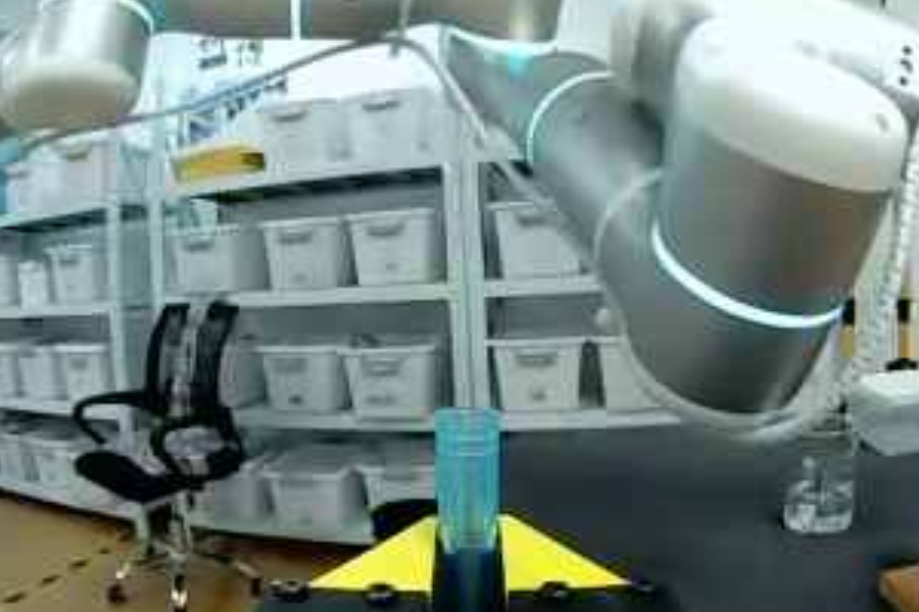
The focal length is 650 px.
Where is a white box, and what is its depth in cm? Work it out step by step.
Position in the image: (393, 246)
Edges: (353, 246), (442, 246)
Size in the image = 442 − 353 = 89 px
Real size ≈ 29.0 cm
Depth = focal length × real size ÷ size in the image = 650 × 29.0 ÷ 89 = 211.8 cm
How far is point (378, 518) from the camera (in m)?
1.916
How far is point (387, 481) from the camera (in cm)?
208.5
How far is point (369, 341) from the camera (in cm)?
230.6
